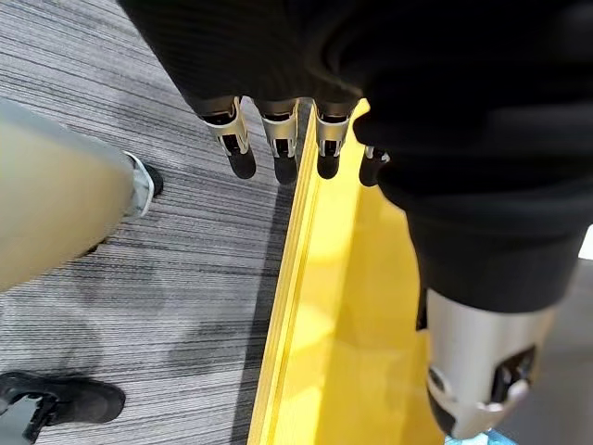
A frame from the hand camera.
depth of the spot at x=58, y=333 46.6cm
Estimate depth: the spot at x=115, y=50. 47.5cm
Depth estimate for the spot at x=437, y=328, please. 6.8cm
What distance separates the spot at x=372, y=425 from the camera? 56.4cm
checking depth order, the spot at x=234, y=64 or the spot at x=190, y=398 nearer the camera? the spot at x=234, y=64
please estimate depth for the spot at x=495, y=410 6.6cm
How far is the spot at x=372, y=425 from the spot at x=115, y=50? 80.8cm
Work out how far the spot at x=58, y=333 is from the spot at x=190, y=398. 25.8cm
